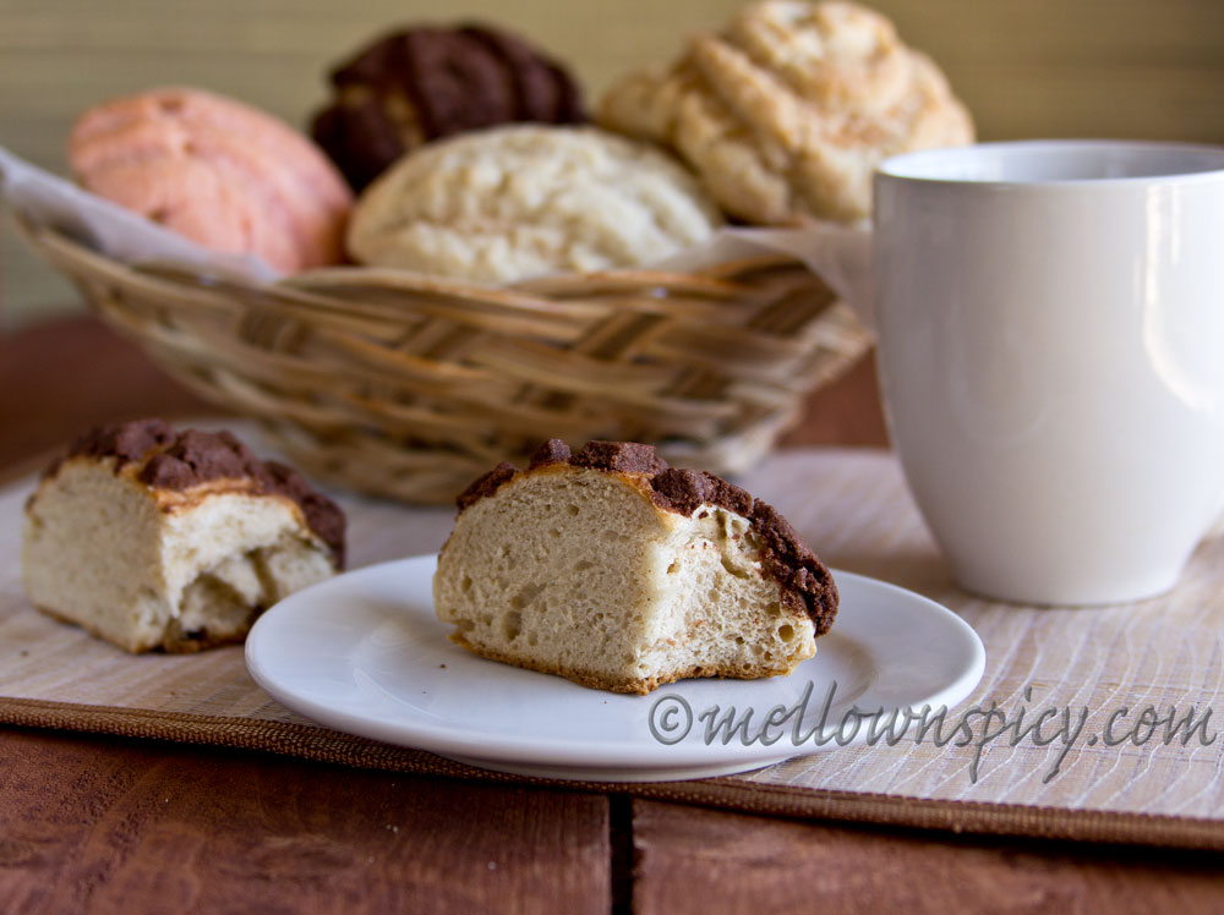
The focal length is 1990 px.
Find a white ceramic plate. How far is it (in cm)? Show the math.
Pixel: (577, 727)
Opposite edges: (252, 672), (968, 690)
Size in the image = sqrt((968 - 252)^2 + (690 - 672)^2) = 716 px
Real size: about 16.4 cm
Depth = focal length * real size / size in the image = 1990 * 16.4 / 716 = 45.6 cm
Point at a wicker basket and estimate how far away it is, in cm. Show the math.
Pixel: (484, 360)
Opposite edges: (92, 305), (845, 366)
Size in the image = sqrt((845 - 92)^2 + (366 - 305)^2) = 755 px
Real size: about 23.3 cm
Depth = focal length * real size / size in the image = 1990 * 23.3 / 755 = 61.4 cm
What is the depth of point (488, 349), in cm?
59.3
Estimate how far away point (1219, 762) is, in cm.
44.1
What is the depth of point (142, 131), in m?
0.634
